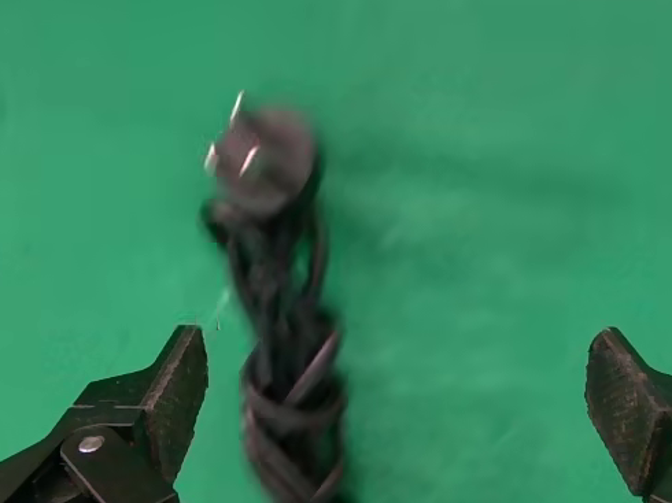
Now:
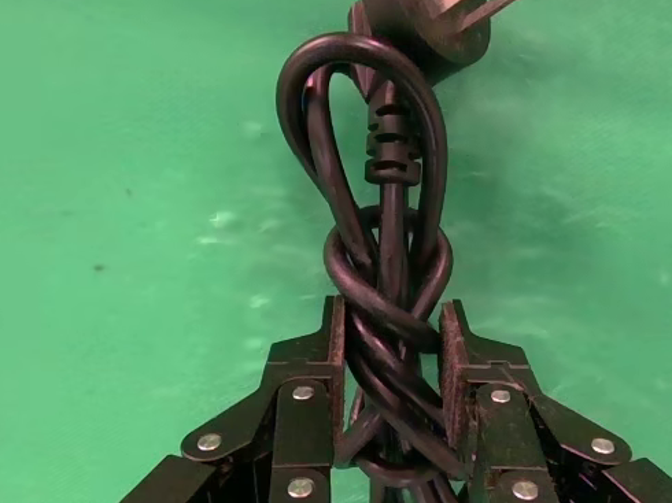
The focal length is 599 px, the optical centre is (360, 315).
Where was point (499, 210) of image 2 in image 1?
[439, 284]
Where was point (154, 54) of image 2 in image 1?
[144, 161]
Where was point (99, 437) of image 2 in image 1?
hidden
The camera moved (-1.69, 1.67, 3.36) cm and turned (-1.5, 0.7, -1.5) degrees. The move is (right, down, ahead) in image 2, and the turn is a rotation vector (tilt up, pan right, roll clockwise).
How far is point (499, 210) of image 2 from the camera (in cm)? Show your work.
Same point in image 1: (439, 284)
Lens distortion: small
With the camera's turn undone = (439, 284) rotated by (1.5, -0.7, 1.5) degrees = (433, 270)
Parallax in x = 433 − 499 = -66 px
Pixels from centre = 433 − 360 = 73 px
Depth = (focal length × move right − pixels from centre × move ahead) / parallax = (599 × (-1.69) − 73 × 3.36) / (-66) = (-1012.31 − 245.28) / (-66) = -1257.59 / (-66) = 19.1 cm
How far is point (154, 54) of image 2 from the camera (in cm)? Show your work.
Same point in image 1: (144, 161)
Lens distortion: small
With the camera's turn undone = (144, 161) rotated by (1.5, -0.7, 1.5) degrees = (138, 138)
Parallax in y = 138 − 54 = 84 px
Pixels from centre = 138 − 315 = -177 px
Depth = (focal length × move down − pixels from centre × move ahead) / parallax = (599 × 1.67 − (-177) × 3.36) / 84 = (1000.33 − (-594.72)) / 84 = 1595.05 / 84 = 19.0 cm
